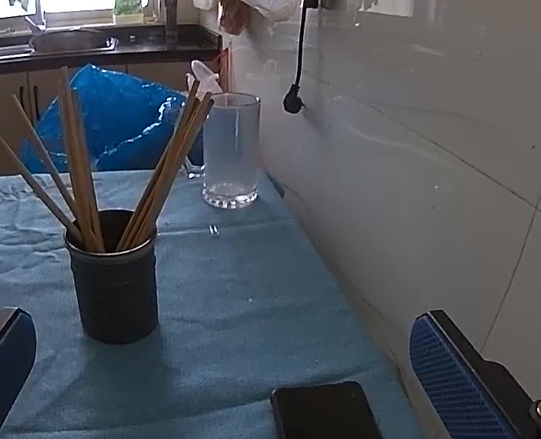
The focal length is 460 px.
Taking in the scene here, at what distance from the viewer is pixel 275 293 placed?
47.9 cm

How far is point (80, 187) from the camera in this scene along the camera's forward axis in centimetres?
37.5

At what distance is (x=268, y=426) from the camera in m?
0.325

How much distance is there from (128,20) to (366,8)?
1695mm

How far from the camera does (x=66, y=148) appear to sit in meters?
0.367

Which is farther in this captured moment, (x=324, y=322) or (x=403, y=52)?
(x=403, y=52)

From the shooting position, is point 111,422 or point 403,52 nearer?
point 111,422

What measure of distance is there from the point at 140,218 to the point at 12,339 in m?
0.308

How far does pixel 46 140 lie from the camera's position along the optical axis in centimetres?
85.1

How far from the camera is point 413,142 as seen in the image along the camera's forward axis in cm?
52.9

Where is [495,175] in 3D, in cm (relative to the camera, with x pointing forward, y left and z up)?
(39.9, -21.8, 3.8)

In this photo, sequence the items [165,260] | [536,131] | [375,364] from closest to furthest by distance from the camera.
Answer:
[536,131]
[375,364]
[165,260]

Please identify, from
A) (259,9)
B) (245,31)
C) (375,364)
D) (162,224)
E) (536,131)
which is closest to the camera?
(536,131)

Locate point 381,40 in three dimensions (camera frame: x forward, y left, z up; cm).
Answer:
(56.0, -15.3, 23.5)

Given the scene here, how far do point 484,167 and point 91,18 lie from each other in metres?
2.038

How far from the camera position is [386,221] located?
0.607 metres

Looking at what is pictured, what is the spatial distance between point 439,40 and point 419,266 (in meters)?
0.268

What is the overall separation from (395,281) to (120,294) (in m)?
0.374

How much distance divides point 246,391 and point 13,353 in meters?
0.293

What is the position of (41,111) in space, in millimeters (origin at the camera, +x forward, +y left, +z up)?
(1468, 829, 388)

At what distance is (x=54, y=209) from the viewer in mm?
343

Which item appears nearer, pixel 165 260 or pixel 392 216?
pixel 165 260

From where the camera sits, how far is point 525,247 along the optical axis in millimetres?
368
